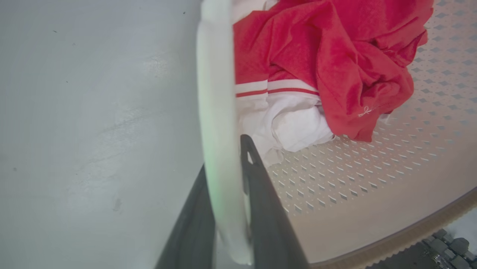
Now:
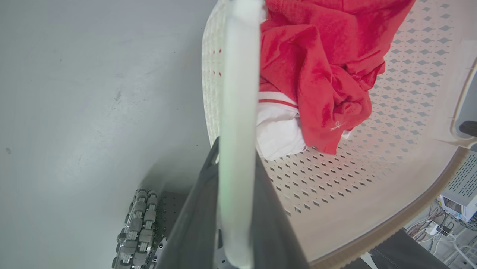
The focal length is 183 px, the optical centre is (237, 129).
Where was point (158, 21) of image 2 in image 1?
[163, 72]
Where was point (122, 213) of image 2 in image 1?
out of view
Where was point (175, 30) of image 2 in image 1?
[194, 83]
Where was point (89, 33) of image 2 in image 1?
[52, 109]
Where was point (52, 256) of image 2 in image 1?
out of view
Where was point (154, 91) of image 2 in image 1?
[170, 178]
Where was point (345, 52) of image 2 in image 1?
moved
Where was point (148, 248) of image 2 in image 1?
out of view
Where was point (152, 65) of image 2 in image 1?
[162, 143]
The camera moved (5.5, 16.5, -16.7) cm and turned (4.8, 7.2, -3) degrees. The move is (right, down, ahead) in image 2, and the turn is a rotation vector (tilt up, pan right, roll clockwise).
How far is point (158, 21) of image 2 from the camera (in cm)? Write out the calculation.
In image 1: (163, 72)
Lens distortion: small
With the camera's turn undone = (163, 72) rotated by (-4.8, -7.2, 3) degrees = (140, 81)
Disparity in y = 81 - 21 = 60 px
Pixels from centre = 81 - 129 = -48 px
Depth = (focal length * move down - pixels from centre * move ahead) / disparity = (183 * 16.5 - (-48) * (-16.7)) / 60 = (3019.5 - 801.6) / 60 = 2217.9 / 60 = 37.0 cm
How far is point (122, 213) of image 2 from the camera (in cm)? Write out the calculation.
In image 1: out of view, so can't triangulate
Depth by eye ≈ 47.6 cm
